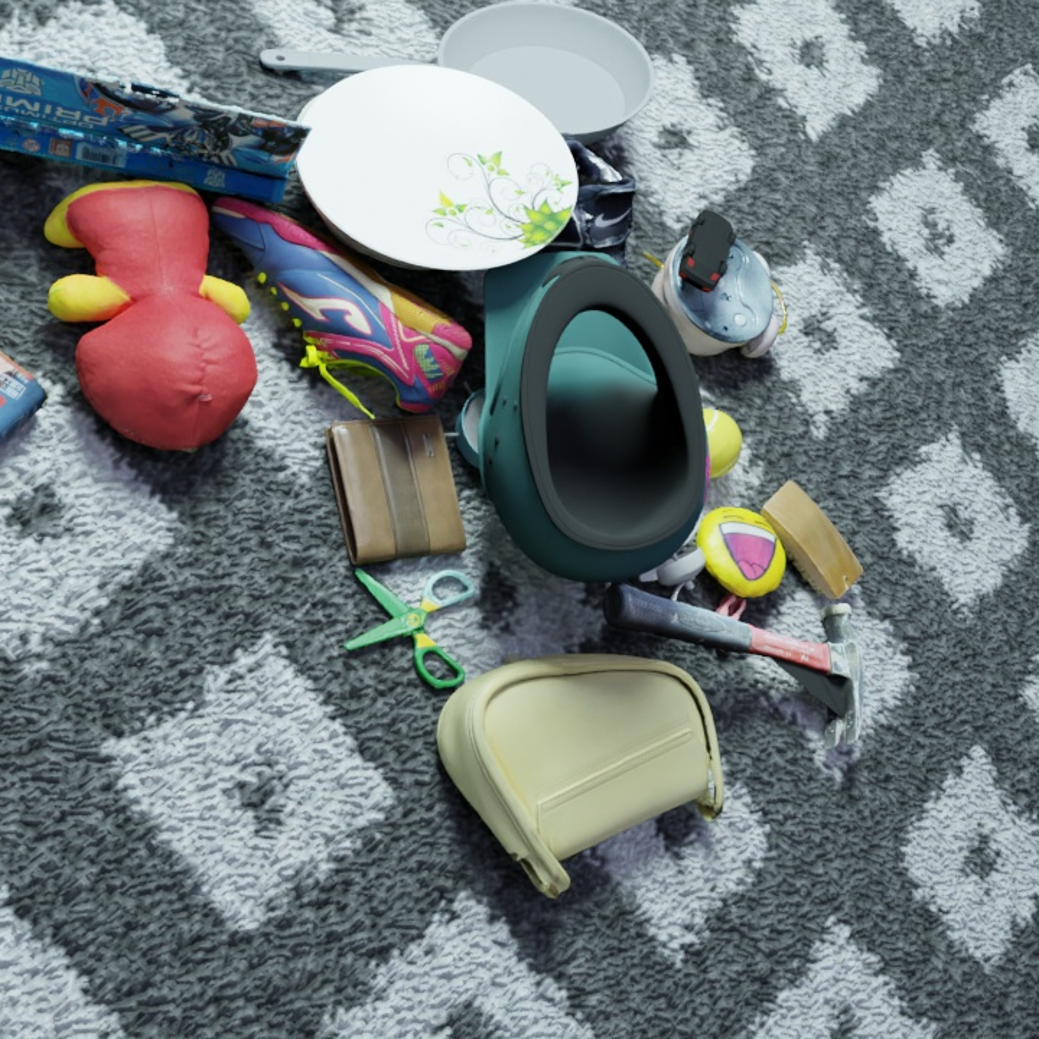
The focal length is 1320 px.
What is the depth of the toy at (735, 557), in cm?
123.3
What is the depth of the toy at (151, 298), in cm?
99.9
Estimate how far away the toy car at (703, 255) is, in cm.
124.4
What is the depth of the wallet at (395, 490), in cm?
108.9
